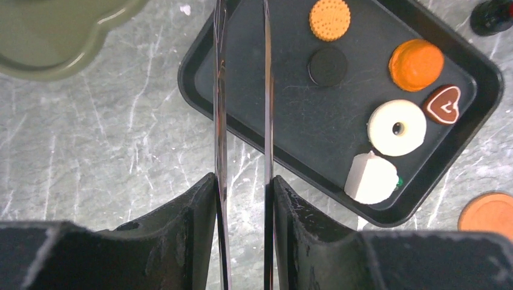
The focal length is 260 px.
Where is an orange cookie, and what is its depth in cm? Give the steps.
Pixel: (330, 14)
Edge pixels: (309, 20), (349, 20)
Apparent span = 349 − 309 = 40 px
True span ≈ 4.8 cm
Depth = focal length × true span / apparent span = 260 × 4.8 / 40 = 31.2 cm
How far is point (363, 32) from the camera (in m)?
0.32
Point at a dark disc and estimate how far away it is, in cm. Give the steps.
Pixel: (328, 61)
Edge pixels: (327, 47), (327, 86)
Apparent span = 86 − 47 = 39 px
True span ≈ 4.5 cm
Depth = focal length × true span / apparent span = 260 × 4.5 / 39 = 30.0 cm
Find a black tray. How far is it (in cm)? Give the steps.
Pixel: (321, 115)
Edge pixels: (271, 22), (452, 163)
Apparent span = √((452 − 271)² + (163 − 22)²) = 229 px
True span ≈ 28.4 cm
Depth = focal length × true span / apparent span = 260 × 28.4 / 229 = 32.2 cm
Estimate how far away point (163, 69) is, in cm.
31.4
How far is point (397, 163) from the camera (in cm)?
34.8
